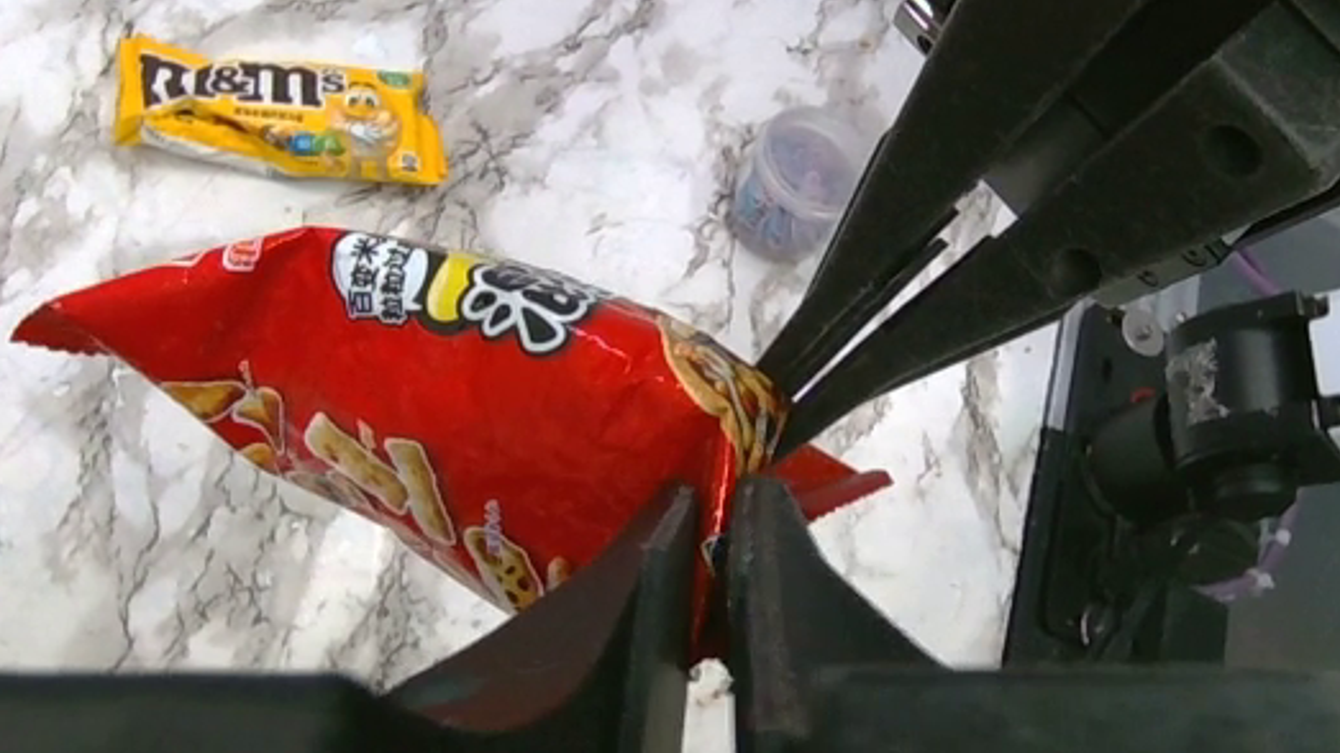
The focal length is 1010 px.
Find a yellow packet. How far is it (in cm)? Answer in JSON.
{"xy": [303, 119], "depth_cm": 42.0}
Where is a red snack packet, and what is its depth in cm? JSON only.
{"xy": [490, 405], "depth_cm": 15.2}
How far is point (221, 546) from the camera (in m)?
0.373
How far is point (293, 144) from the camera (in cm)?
41.8
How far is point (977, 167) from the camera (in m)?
0.153
